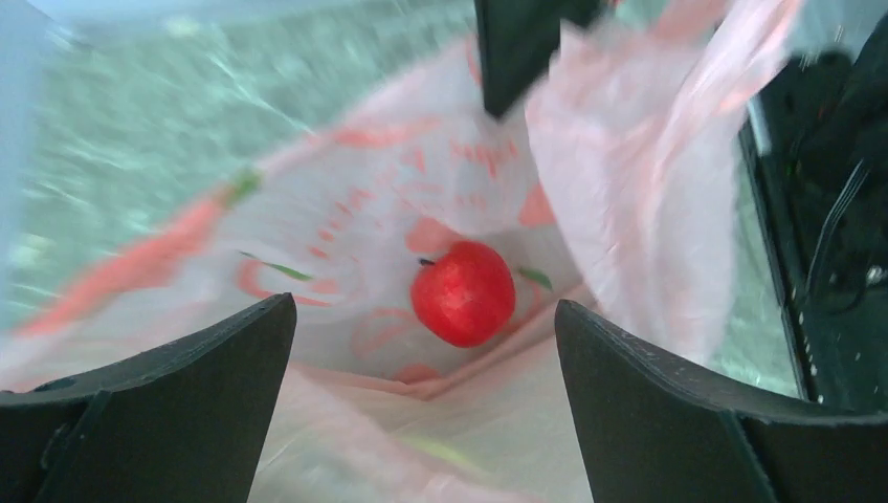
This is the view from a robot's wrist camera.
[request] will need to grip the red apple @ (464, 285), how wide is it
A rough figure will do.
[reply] The red apple @ (464, 285) has a width of 0.08 m.
